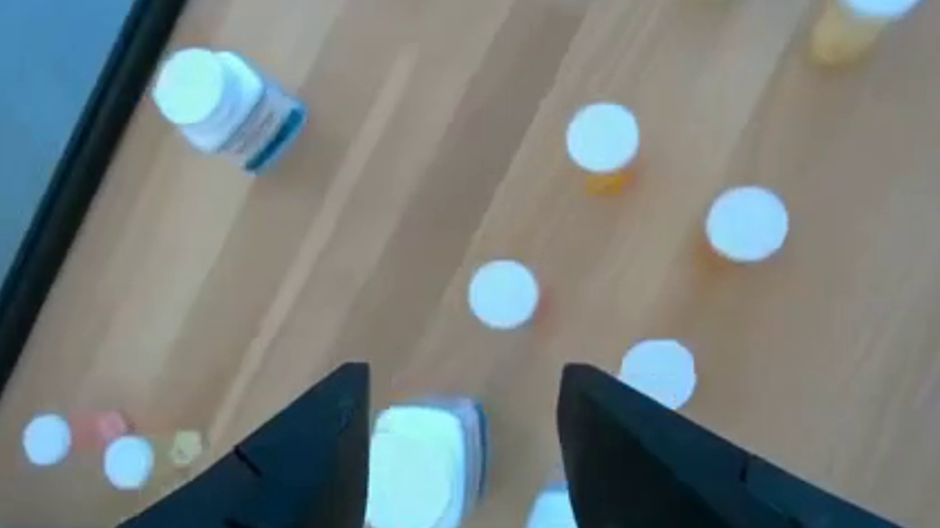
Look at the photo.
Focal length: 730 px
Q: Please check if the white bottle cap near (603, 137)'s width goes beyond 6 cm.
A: No.
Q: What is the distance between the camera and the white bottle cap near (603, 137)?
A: Around 275 mm.
